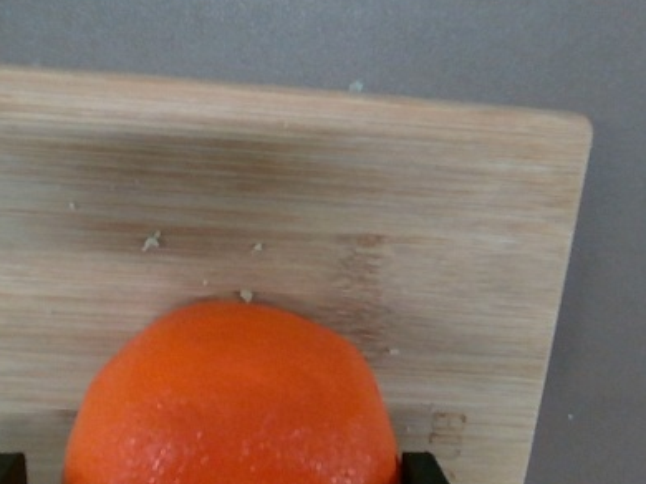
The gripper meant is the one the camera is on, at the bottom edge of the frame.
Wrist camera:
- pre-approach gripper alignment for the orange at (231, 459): 6 millimetres to the right and 21 millimetres up
